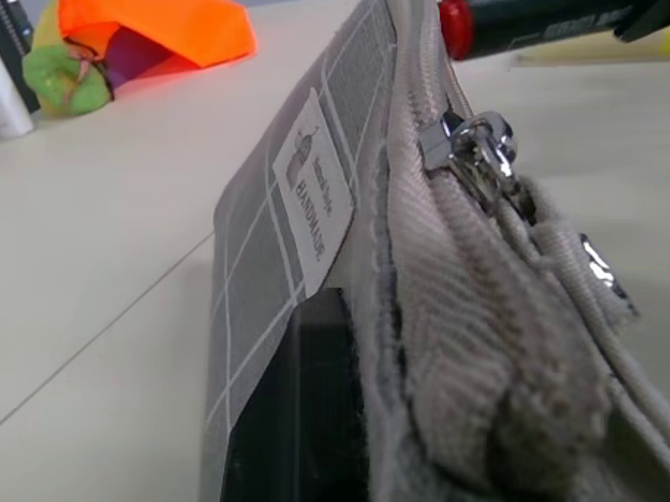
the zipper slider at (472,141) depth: 8 cm
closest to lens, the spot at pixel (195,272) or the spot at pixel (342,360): the spot at pixel (342,360)
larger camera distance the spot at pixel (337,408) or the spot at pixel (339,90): the spot at pixel (339,90)
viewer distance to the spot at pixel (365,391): 7 cm
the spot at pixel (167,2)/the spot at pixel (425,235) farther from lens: the spot at pixel (167,2)
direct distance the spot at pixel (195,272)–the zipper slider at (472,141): 20 cm
